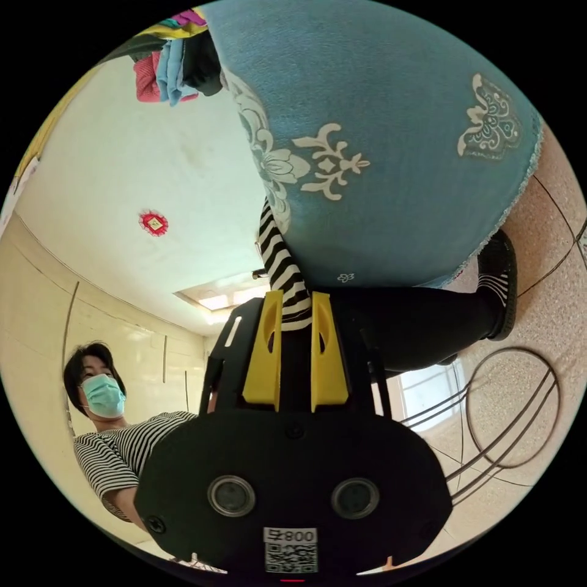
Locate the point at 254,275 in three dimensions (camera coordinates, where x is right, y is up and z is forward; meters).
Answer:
(-0.386, 0.205, 1.553)

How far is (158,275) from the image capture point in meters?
1.280

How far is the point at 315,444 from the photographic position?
40 mm

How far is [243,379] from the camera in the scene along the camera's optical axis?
2.52 inches

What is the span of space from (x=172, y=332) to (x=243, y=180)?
8.494 ft

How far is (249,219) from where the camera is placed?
983 millimetres

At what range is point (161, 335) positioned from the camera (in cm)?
208.0

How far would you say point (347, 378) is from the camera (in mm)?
65

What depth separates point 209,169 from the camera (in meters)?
0.637

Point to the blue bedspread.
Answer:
(391, 122)

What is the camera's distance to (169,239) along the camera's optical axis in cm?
97.0

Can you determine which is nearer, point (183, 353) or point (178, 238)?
point (178, 238)

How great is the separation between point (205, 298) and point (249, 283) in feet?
2.143

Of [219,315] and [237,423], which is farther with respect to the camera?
[219,315]

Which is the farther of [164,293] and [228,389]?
[164,293]

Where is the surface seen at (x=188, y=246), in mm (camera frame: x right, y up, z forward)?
(-788, 371, 1079)

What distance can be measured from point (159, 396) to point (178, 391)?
0.395 m

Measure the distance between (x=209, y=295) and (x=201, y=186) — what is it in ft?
4.630
